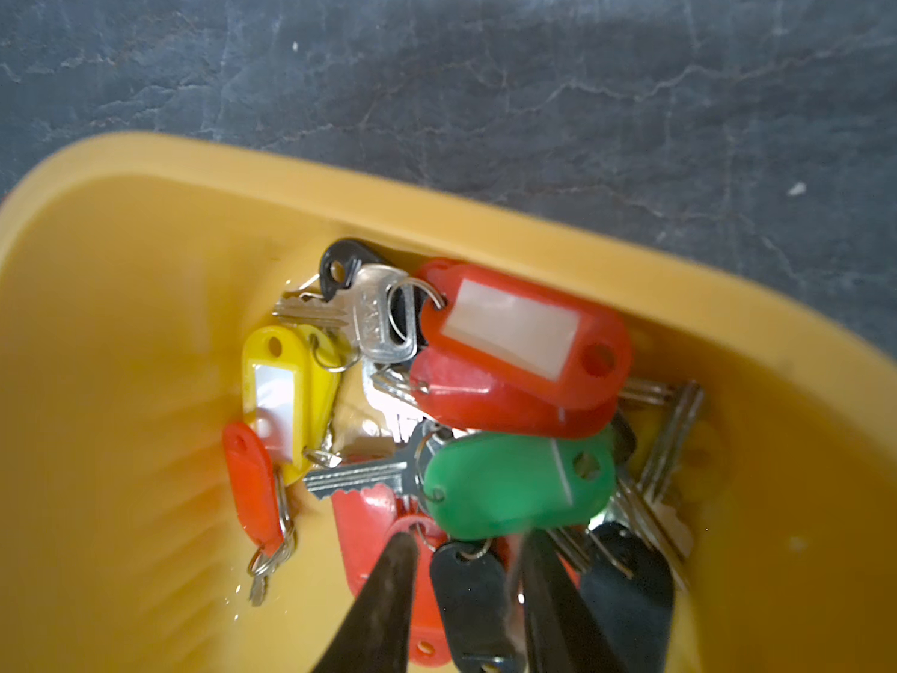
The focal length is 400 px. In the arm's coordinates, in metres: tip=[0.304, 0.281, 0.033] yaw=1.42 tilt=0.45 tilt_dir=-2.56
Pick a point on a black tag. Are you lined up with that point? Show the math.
Black tag: pixel (469, 602)
Spot straight below the gripper: (476, 528)
Error right in the picture ≈ -0.003 m
Error up in the picture ≈ -0.024 m
Picture right, in the arm's axes = (cos(yaw), sin(yaw)) = (cos(1.42), sin(1.42)) = (0.150, 0.989)
Picture up, in the arm's axes = (-sin(yaw), cos(yaw)) = (-0.989, 0.150)
Move = error right × picture right + error up × picture up = -0.003 × (0.150, 0.989) + (-0.024) × (-0.989, 0.150) = (0.023, -0.007) m
Goal = tip + move = (0.304, 0.281) + (0.023, -0.007) = (0.327, 0.274) m
Distance to move = √(0.023² + (-0.007)²) = 0.024 m
Lined up (within 0.02 m)? 0.024 ≥ 0.02, so no
